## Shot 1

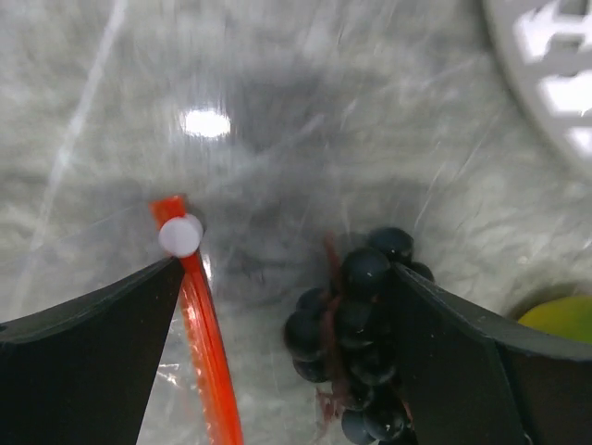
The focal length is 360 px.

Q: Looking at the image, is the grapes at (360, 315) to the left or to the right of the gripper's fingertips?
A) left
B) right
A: B) right
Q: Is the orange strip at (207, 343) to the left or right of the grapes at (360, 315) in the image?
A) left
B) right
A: A) left
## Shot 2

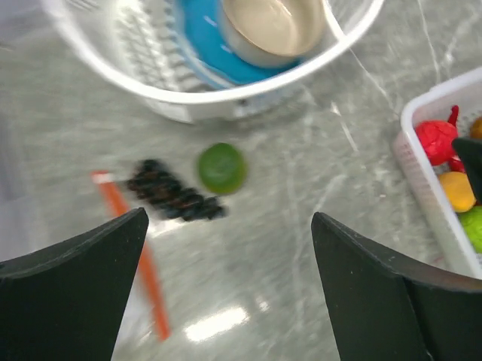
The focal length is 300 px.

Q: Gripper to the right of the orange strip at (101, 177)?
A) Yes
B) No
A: A) Yes
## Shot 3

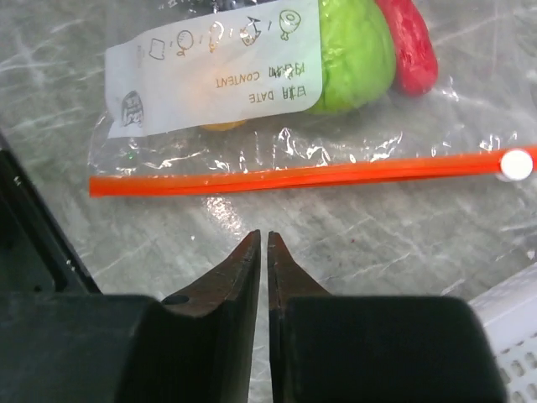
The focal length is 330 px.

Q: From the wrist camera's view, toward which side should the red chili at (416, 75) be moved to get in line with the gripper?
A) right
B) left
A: B) left
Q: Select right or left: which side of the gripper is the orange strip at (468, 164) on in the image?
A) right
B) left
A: A) right
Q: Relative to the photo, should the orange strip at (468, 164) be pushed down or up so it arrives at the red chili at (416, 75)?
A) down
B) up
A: B) up
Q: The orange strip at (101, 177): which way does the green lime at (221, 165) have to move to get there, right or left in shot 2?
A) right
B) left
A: B) left
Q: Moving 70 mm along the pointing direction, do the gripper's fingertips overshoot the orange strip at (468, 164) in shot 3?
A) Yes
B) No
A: A) Yes
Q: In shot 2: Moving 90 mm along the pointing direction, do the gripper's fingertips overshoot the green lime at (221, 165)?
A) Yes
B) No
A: B) No
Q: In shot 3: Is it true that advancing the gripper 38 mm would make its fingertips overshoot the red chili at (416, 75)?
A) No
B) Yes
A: A) No
